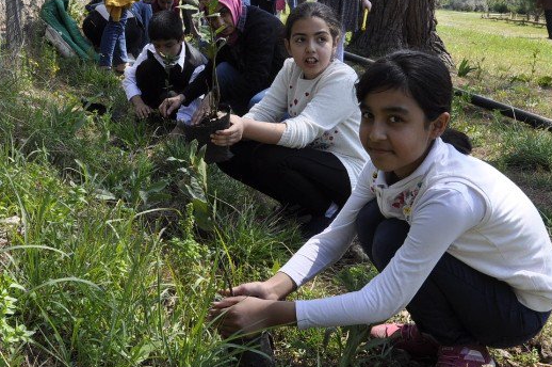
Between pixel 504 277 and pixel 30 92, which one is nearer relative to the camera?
pixel 504 277

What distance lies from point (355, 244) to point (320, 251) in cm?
95

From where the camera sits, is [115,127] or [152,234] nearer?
[152,234]

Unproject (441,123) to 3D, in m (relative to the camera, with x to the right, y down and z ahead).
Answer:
(0.46, -0.17, 2.05)

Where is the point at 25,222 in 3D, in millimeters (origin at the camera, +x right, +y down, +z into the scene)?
(-757, 116, 2237)

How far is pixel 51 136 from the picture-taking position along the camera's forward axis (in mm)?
3440

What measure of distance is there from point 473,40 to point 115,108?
9.06m

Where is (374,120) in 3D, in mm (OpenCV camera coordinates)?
(275, -177, 2033)

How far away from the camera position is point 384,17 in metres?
6.79

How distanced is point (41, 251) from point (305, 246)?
2.68 feet

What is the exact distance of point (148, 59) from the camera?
4241 millimetres

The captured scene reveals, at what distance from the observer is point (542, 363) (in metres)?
2.47

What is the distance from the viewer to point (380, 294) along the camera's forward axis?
198cm

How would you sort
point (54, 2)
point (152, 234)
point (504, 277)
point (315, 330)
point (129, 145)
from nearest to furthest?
point (504, 277), point (315, 330), point (152, 234), point (129, 145), point (54, 2)

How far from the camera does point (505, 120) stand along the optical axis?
5393mm

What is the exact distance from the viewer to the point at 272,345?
2.41m

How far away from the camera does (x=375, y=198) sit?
2429 mm

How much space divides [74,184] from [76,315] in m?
0.94

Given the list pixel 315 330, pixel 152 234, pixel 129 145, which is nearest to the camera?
pixel 315 330

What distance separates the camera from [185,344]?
80.3 inches

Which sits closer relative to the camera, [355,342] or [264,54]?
[355,342]

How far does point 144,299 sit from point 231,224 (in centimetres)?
92

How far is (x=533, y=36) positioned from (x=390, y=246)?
1551 cm
